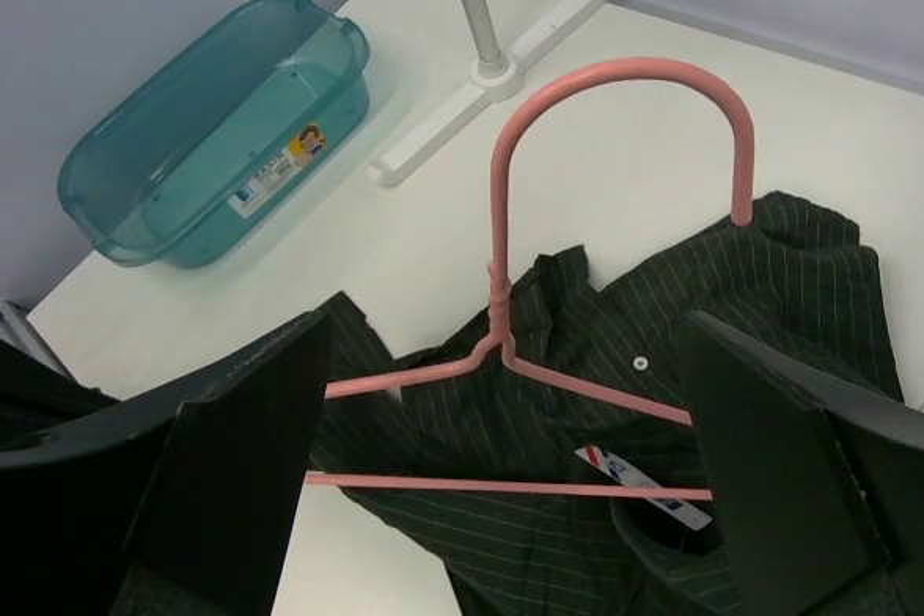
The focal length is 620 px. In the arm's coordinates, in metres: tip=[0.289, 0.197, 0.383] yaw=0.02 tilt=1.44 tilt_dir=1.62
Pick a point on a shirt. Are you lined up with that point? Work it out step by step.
Shirt: pixel (791, 278)
Where the gripper would land if it went straight down: (614, 513)
Error right in the image ~ 0.149 m
Error up in the image ~ 0.171 m
Image right, in the arm's axes = (cos(yaw), sin(yaw)) = (cos(0.02), sin(0.02)) = (1.000, 0.020)
Image up, in the arm's axes = (-sin(yaw), cos(yaw)) = (-0.020, 1.000)
Move = error right * image right + error up * image up = 0.149 * (1.000, 0.020) + 0.171 * (-0.020, 1.000) = (0.146, 0.174) m
Goal = tip + move = (0.289, 0.197) + (0.146, 0.174) = (0.435, 0.371) m
Length of the move = sqrt(0.146**2 + 0.174**2) = 0.227 m
Lined up (within 0.02 m)? 0.227 >= 0.02, so no
